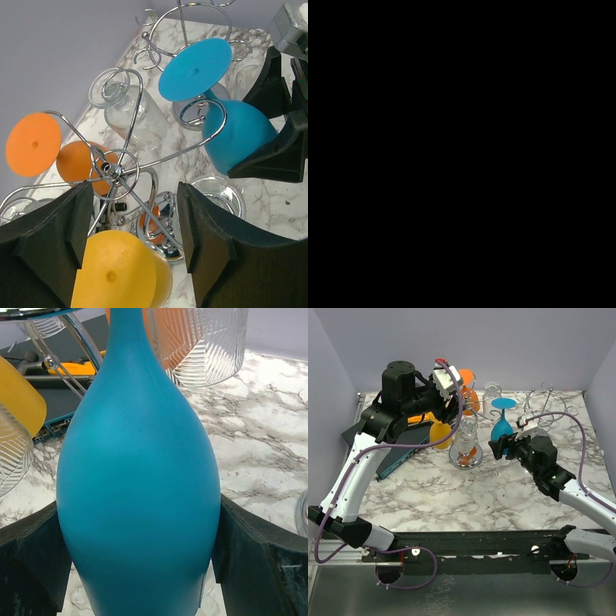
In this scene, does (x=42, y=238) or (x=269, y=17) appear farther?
(x=269, y=17)

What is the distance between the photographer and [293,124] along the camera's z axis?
0.739 ft

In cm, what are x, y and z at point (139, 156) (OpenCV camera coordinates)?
(-3.8, 0.6, 63.5)

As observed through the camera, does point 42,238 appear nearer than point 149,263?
Yes

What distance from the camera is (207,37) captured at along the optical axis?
755 millimetres

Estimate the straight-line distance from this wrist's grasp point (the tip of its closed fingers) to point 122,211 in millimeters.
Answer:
446

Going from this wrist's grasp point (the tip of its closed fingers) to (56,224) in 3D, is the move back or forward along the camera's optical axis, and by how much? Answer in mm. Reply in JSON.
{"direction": "back", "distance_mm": 60}

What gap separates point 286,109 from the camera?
0.32m

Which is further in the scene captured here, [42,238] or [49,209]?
[49,209]

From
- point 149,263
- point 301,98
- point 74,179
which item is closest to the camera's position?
point 149,263

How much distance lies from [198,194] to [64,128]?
0.66 meters

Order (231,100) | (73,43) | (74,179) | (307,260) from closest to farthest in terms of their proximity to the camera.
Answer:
1. (307,260)
2. (231,100)
3. (74,179)
4. (73,43)

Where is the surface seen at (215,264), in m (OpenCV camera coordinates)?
(0.018, 0.032, 0.072)

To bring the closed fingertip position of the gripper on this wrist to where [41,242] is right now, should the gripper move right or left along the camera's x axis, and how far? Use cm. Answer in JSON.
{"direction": "left", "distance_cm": 2.3}

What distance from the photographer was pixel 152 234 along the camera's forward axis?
522mm

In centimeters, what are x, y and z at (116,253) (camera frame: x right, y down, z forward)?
(-3.2, 8.3, 20.8)

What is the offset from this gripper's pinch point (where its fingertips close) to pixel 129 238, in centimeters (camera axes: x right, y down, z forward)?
(-0.9, 5.1, 6.3)

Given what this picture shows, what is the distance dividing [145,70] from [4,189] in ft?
1.65

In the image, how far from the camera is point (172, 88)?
0.810 feet

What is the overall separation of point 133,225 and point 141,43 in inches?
22.73

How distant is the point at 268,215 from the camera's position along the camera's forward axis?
50.6 cm

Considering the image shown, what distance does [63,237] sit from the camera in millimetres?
96

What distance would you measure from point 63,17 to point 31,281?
0.66 metres

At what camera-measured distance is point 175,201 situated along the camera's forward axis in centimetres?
56.2

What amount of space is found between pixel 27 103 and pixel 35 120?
0.35 metres

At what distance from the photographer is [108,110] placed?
0.32m

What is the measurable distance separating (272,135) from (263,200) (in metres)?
0.27
